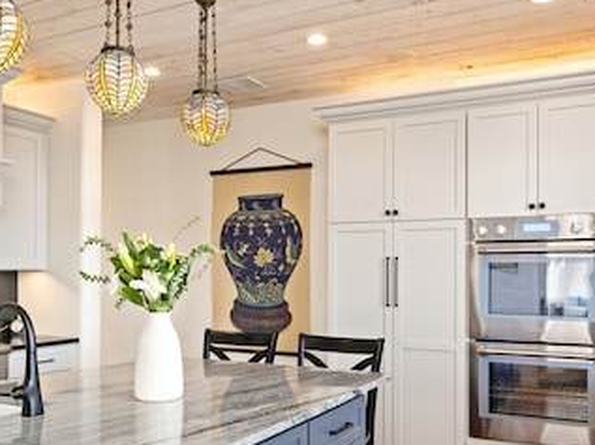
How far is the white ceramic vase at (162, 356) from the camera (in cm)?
210.2
